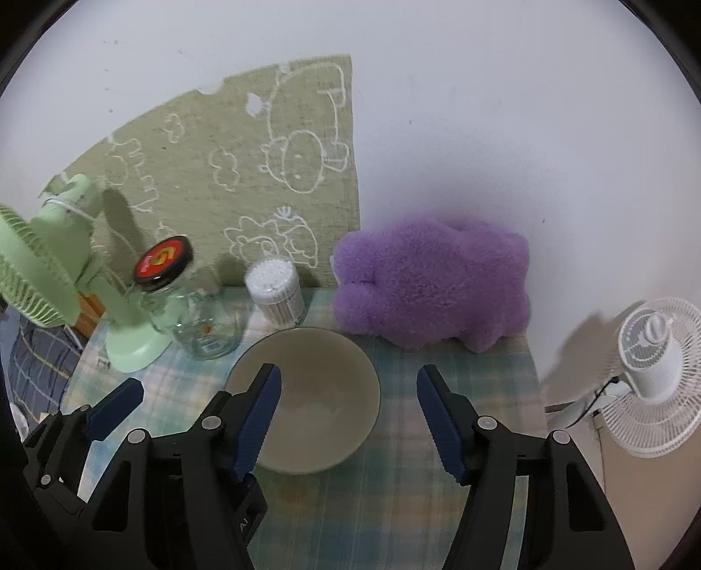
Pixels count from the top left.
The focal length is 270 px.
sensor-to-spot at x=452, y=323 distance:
24.9 cm
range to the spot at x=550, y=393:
61.4 cm
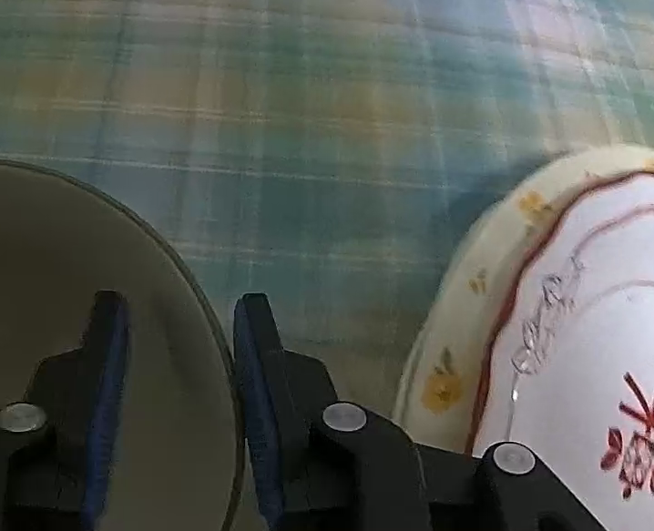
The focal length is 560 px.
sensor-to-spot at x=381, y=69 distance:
22.6 cm
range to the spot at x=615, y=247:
17.1 cm
